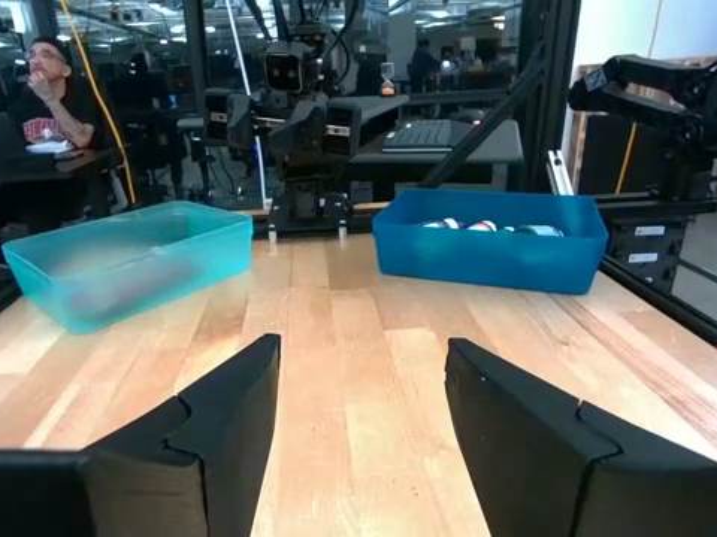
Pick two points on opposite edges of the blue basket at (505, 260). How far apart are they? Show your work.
Real size ≈ 24.7 cm
Edge pixels: (373, 235), (604, 246)
Apparent size = sqrt((604 - 373)^2 + (246 - 235)^2) = 231 px
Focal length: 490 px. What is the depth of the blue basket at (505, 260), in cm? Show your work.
Distance = focal length * real size / apparent size = 490 * 24.7 / 231 = 52.4 cm
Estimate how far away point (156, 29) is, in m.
3.17
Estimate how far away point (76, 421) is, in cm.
37.5
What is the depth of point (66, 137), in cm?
228.9
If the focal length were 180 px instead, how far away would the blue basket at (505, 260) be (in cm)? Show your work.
Distance = focal length * real size / apparent size = 180 * 24.7 / 231 = 19.2 cm
